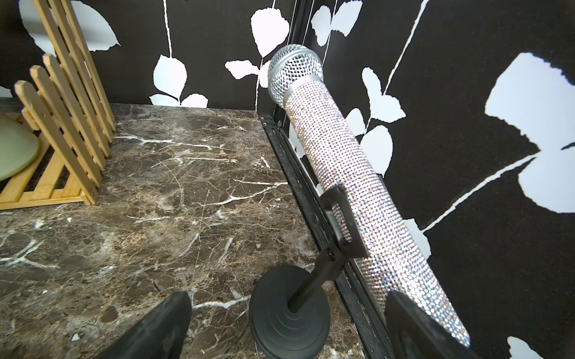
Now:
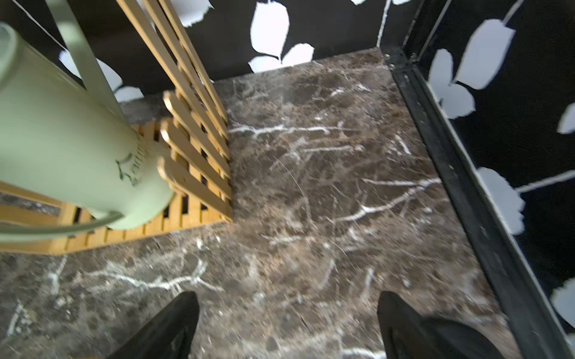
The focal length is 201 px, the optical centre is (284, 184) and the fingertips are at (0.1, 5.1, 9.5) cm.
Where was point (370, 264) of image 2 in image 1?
[231, 235]
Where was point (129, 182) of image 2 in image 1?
out of view
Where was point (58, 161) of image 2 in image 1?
out of view
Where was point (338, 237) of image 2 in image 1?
[206, 217]
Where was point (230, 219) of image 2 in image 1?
[91, 199]
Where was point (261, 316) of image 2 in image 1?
[104, 287]
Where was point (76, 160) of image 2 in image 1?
out of view
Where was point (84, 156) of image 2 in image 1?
out of view
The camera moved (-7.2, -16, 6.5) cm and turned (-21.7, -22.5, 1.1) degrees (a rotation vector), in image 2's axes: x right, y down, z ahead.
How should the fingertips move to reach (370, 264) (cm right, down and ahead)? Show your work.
In image 1: (231, 235)
Lens distortion: small
Corrected for the turn = (231, 235) rotated by (21.7, 22.5, -1.1) degrees = (313, 157)
Disparity in y = 157 − 264 = -107 px
Pixels from centre = 157 − 184 = -27 px
Depth = (focal length × move down − pixels from centre × move ahead) ÷ disparity = (201 × (-16) − (-27) × 6.5) ÷ (-107) = (-3216 − (-175.5)) ÷ (-107) = -3040.5 ÷ (-107) = 28.4 cm
Right of the camera ≈ 12.1 cm
Down from the camera ≈ 10.6 cm
From the fingertips = (right, down, depth) − fingertips = (12.1, 10.6, 28.4) − (0.1, 5.1, 9.5) = (12.0, 5.5, 18.9) cm
Between the fingers? no
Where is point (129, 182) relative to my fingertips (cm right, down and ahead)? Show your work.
In image 1: out of view, so can't triangulate
Depth ≈ 25.7 cm
Right of the camera = (x − centre x) × depth ÷ focal length = (129 − 284) × 25.7 ÷ 201 = -19.8 cm
Down from the camera = (y − centre y) × depth ÷ focal length = (182 − 184) × 25.7 ÷ 201 = -0.3 cm
From the fingertips = (right, down, depth) − fingertips = (-19.8, -0.3, 25.7) − (0.1, 5.1, 9.5) = (-19.9, -5.4, 16.2) cm
Between the fingers? no
